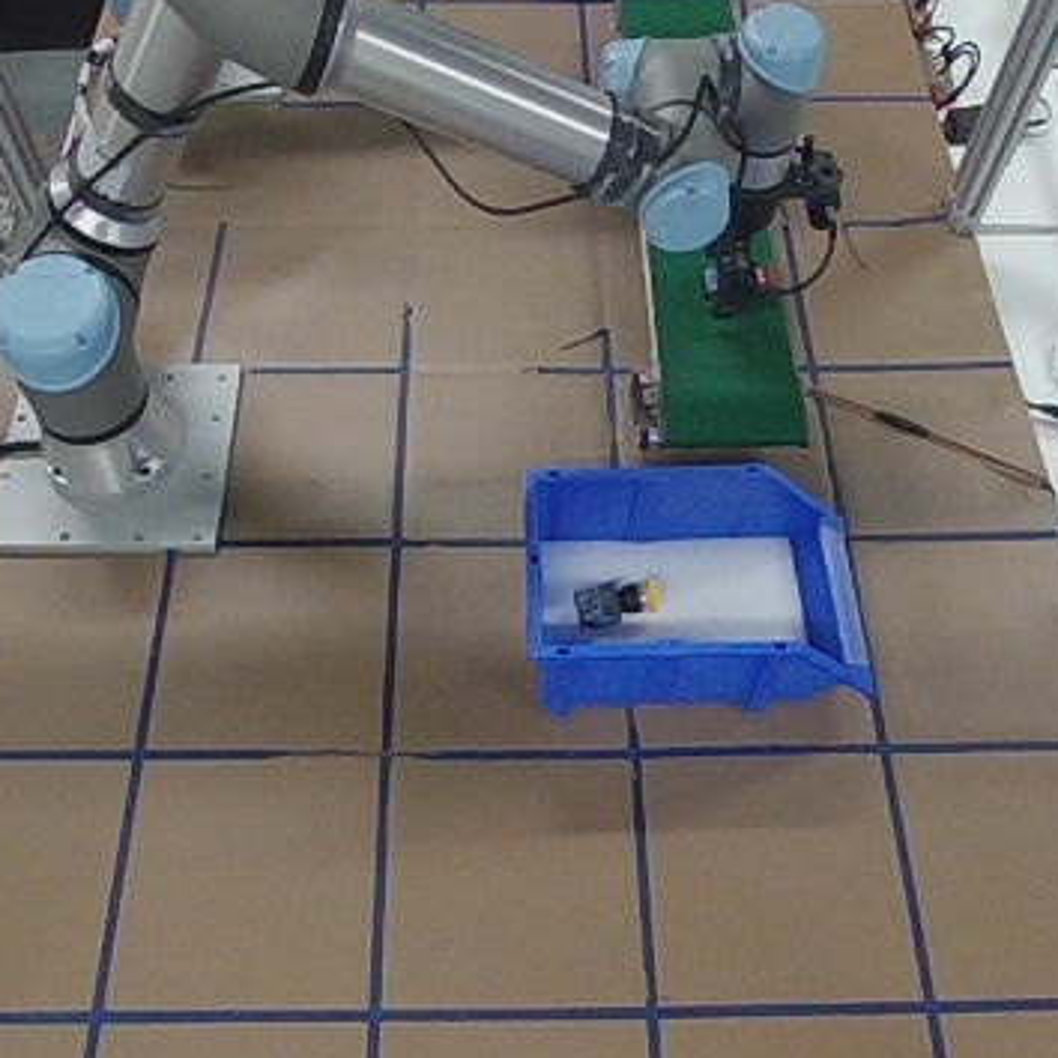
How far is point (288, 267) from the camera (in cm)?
138.3
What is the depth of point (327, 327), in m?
1.337
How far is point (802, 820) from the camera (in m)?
1.025
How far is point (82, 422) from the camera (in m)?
1.099
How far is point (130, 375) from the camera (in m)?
1.100
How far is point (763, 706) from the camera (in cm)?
107.8
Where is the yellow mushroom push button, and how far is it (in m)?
(599, 605), 1.081 m
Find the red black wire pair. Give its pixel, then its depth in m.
(895, 422), 1.251 m
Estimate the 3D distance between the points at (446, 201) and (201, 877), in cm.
90.1
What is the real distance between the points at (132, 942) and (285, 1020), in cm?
15.6
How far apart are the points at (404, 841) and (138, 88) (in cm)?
70.5
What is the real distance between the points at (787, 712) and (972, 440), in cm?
41.0
